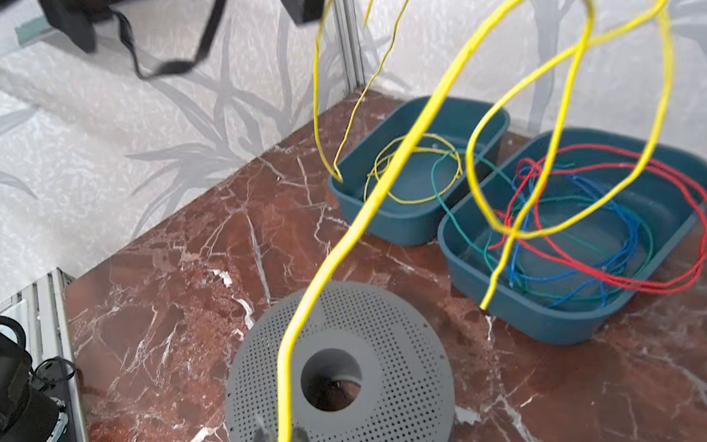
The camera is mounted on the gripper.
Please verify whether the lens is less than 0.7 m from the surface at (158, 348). Yes
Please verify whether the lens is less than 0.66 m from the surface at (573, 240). Yes
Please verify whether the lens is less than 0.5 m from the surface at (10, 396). Yes
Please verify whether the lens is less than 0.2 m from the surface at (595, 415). No
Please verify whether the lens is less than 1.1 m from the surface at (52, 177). Yes
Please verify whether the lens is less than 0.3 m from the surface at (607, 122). No
